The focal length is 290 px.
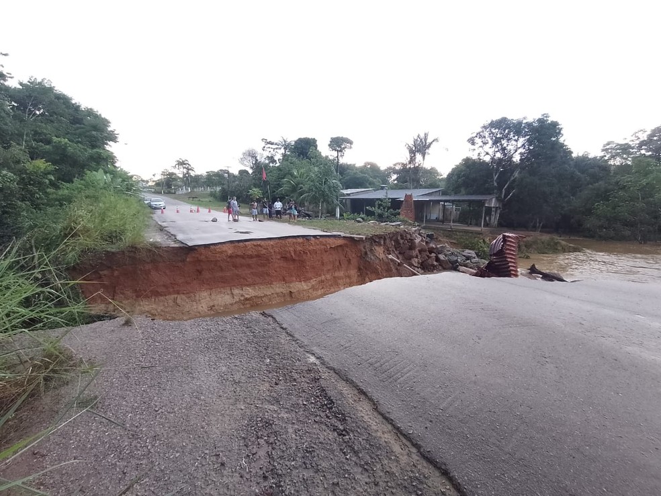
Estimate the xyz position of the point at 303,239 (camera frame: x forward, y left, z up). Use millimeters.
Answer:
(8883, 806, 255)

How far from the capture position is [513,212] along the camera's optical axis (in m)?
24.3

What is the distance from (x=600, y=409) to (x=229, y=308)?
699 centimetres

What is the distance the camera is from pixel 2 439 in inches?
71.4

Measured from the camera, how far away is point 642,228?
19656 mm

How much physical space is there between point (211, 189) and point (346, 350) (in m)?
63.9

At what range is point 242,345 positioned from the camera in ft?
10.5

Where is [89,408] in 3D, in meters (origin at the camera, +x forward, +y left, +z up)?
(2.07, 1.71, -1.13)

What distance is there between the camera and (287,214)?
819 inches

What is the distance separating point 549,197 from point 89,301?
2735 centimetres

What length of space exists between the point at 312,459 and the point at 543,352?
107 inches

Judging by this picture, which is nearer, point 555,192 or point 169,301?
point 169,301

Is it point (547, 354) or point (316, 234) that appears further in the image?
point (316, 234)

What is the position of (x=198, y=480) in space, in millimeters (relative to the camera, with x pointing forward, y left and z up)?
(1618, 731, -1285)

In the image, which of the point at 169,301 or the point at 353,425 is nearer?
the point at 353,425

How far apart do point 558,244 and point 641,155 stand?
443 inches

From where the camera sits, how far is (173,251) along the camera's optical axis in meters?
7.04

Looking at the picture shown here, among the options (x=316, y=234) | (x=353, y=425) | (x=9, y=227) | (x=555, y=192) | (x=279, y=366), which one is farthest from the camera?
(x=555, y=192)

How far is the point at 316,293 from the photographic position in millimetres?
8633

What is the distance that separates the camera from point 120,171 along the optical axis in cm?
2073

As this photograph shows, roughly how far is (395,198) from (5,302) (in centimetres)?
2525

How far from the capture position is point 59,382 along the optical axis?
2.37 m

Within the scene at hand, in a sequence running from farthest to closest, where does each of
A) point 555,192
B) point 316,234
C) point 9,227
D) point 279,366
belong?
point 555,192, point 316,234, point 9,227, point 279,366
